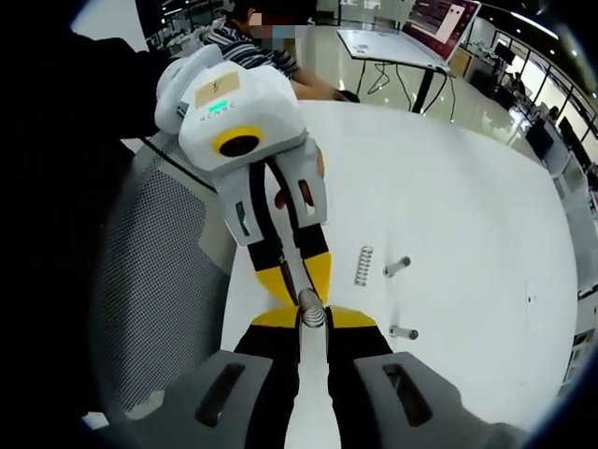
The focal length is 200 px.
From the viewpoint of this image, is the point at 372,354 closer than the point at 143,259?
Yes

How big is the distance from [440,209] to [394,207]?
0.092 meters

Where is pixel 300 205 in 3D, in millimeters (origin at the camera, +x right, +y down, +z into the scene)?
(-4, -13, 143)

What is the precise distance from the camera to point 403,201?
293 mm

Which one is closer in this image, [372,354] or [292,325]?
[372,354]

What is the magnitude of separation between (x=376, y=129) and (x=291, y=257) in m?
0.319

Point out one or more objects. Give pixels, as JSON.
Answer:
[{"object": "person", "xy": [249, 38]}]

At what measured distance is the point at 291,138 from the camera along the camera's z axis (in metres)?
0.111

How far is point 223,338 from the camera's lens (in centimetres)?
21.3

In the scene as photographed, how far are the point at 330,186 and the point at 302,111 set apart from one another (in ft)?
0.751

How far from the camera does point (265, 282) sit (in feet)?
0.495

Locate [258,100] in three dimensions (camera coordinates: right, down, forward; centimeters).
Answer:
(-2.1, -5.3, 7.3)

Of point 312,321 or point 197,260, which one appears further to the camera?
point 197,260

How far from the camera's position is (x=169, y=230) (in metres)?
0.200

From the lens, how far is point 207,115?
2.81 inches

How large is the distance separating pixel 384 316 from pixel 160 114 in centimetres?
29.4

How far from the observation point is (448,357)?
177mm

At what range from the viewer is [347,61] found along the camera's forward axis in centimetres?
192.1
